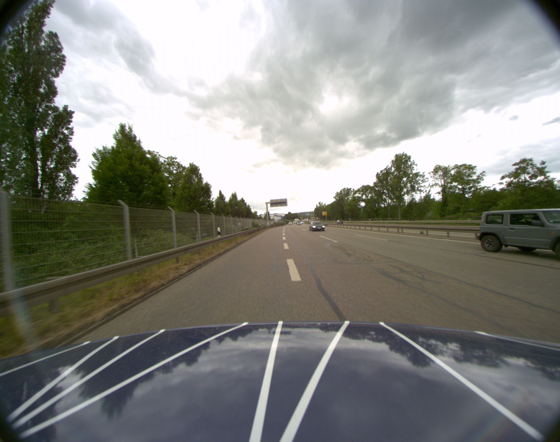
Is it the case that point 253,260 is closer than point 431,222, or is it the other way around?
point 253,260

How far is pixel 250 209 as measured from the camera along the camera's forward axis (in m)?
41.4

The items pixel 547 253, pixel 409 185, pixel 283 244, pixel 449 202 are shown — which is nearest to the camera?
pixel 547 253

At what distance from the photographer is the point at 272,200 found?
51668 millimetres

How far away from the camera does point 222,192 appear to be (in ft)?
85.3

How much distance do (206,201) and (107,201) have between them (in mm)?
8596

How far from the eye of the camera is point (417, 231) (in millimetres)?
20037

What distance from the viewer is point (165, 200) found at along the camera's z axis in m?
10.0

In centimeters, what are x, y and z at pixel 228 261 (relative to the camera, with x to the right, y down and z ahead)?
(-230, 167, 867)

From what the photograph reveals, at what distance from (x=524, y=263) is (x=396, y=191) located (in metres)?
54.7

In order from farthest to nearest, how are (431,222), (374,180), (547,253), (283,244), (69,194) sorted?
(374,180)
(431,222)
(69,194)
(283,244)
(547,253)

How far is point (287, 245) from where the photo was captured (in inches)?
507

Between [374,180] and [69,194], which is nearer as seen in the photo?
[69,194]

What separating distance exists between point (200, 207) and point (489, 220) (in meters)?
18.0

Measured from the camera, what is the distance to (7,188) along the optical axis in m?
14.3

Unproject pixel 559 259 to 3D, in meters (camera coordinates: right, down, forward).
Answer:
(9.51, 1.23, 6.72)

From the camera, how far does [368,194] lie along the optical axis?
3087 inches

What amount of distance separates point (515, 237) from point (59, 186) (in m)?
33.5

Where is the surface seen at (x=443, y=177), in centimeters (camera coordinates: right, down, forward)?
(3457, -970, 4198)

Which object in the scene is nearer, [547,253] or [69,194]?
[547,253]

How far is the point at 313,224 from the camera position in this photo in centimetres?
2968

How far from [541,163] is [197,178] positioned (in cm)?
4595

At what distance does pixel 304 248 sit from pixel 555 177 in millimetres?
41652
